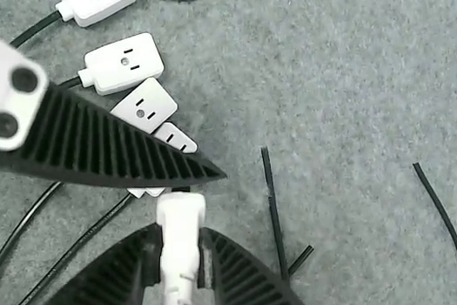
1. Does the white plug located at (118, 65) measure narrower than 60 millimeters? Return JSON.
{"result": true}
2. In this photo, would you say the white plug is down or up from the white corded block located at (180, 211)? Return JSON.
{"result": "up"}
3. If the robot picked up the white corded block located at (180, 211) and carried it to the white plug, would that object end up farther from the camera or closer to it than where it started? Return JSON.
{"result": "farther"}
